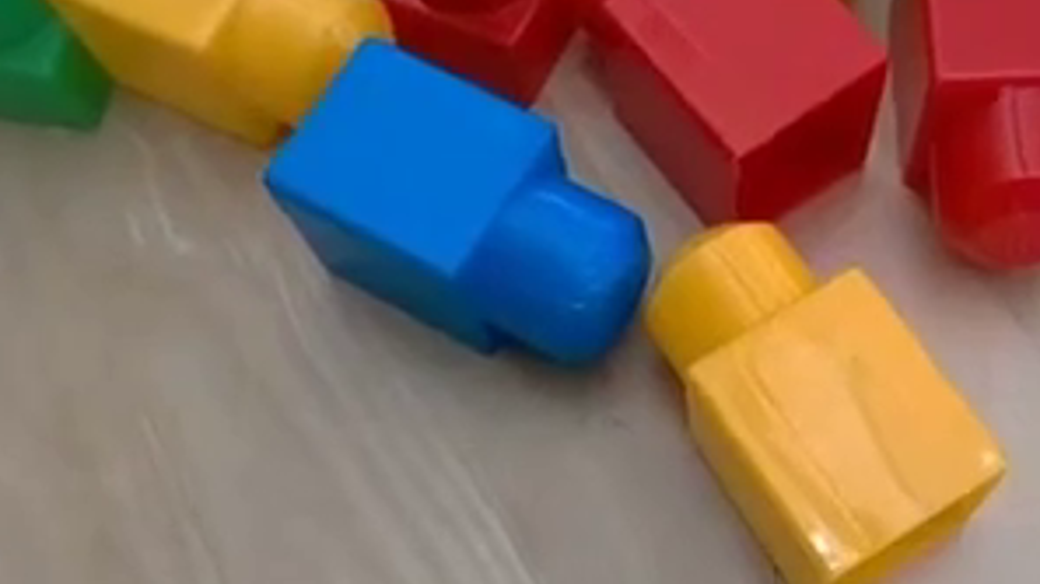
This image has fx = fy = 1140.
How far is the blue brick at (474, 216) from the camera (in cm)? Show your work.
True size ~ 6.1 cm
Opposite edges: (299, 129), (637, 298)
Size in the image = sqrt((637 - 299)**2 + (298 - 129)**2) = 378 px
Depth = focal length * true size / size in the image = 1140 * 6.1 / 378 = 18.4 cm
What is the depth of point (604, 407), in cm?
19.8
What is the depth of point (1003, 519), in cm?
18.6
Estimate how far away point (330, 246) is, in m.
0.195
